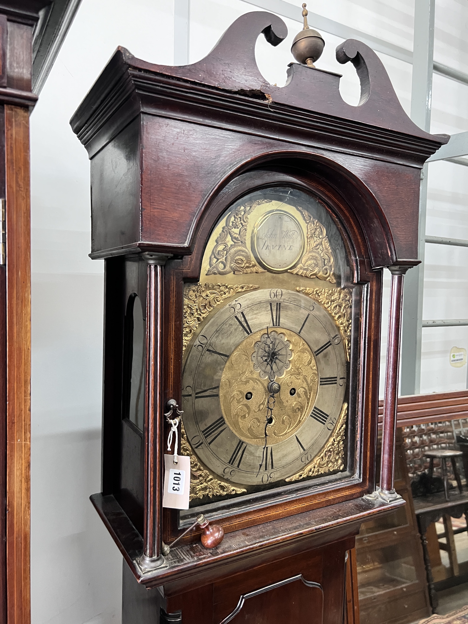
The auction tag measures 0.033 m across.
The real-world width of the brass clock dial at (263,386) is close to 0.280 m.
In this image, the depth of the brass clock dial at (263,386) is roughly 0.877 m.
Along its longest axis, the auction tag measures 0.069 m.
